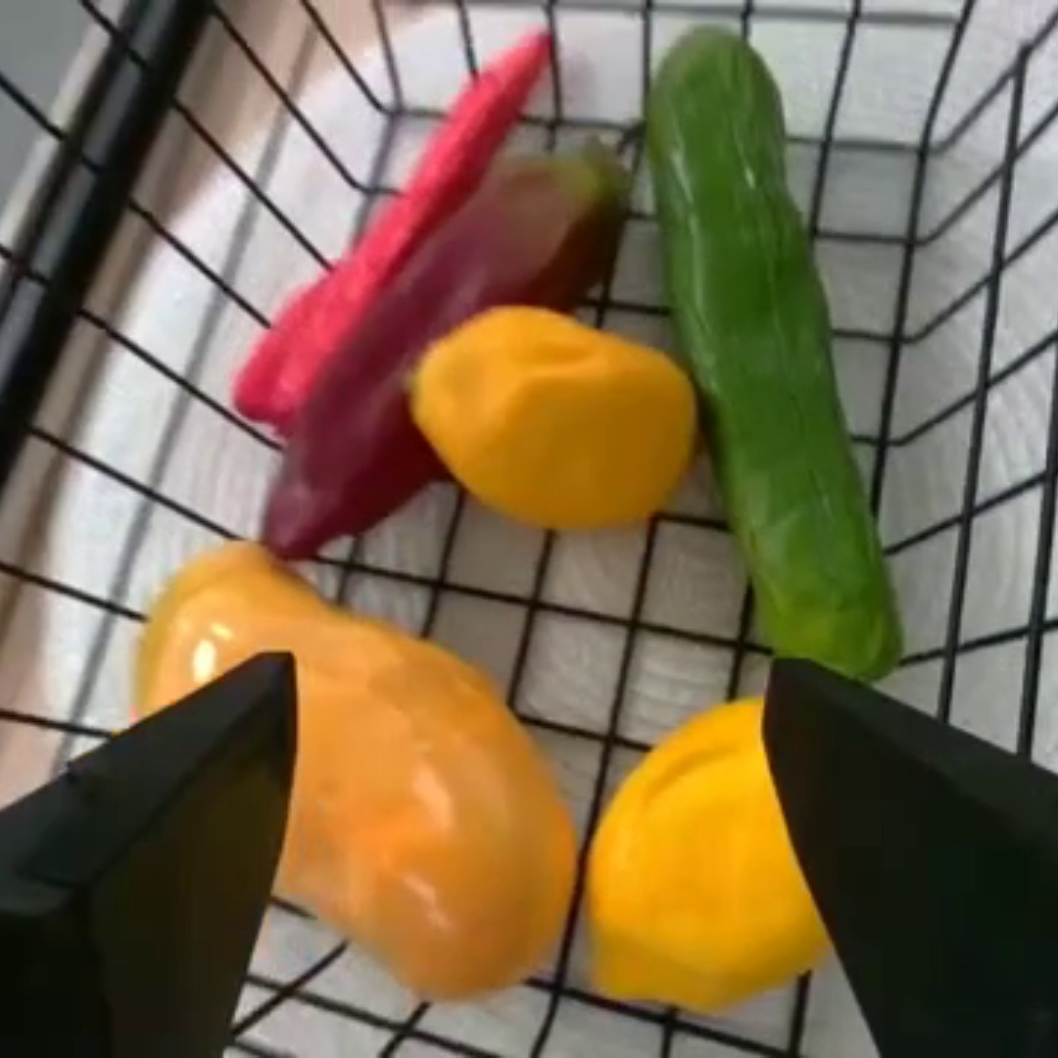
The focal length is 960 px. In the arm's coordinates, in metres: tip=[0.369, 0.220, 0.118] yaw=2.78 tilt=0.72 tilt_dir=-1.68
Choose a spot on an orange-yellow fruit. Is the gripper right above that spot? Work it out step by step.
Orange-yellow fruit: at (371, 771)
Where the gripper would land: (612, 776)
Gap right in the image: about -0.045 m
Gap up in the image: about 0.001 m
Image right, in the arm's axes = (cos(yaw), sin(yaw)) = (cos(2.78), sin(2.78)) = (-0.935, 0.354)
Image up, in the arm's axes = (-sin(yaw), cos(yaw)) = (-0.354, -0.935)
Move = gap right * image right + gap up * image up = -0.045 * (-0.935, 0.354) + 0.001 * (-0.354, -0.935) = (0.042, -0.017) m
Target = tip + move = (0.369, 0.220) + (0.042, -0.017) = (0.411, 0.203) m
Length of the move = sqrt(0.042^2 + (-0.017)^2) = 0.045 m
Lined up (within 0.02 m)? 0.045 >= 0.02, so no
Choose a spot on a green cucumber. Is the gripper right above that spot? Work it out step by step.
Green cucumber: at (768, 351)
Where the gripper would land: (612, 776)
Gap right in the image: about 0.039 m
Gap up in the image: about 0.091 m
Image right, in the arm's axes = (cos(yaw), sin(yaw)) = (cos(2.78), sin(2.78)) = (-0.935, 0.354)
Image up, in the arm's axes = (-sin(yaw), cos(yaw)) = (-0.354, -0.935)
Move = gap right * image right + gap up * image up = 0.039 * (-0.935, 0.354) + 0.091 * (-0.354, -0.935) = (-0.069, -0.071) m
Target = tip + move = (0.369, 0.220) + (-0.069, -0.071) = (0.300, 0.149) m
Length of the move = sqrt((-0.069)^2 + (-0.071)^2) = 0.099 m
Lined up (within 0.02 m)? 0.099 >= 0.02, so no
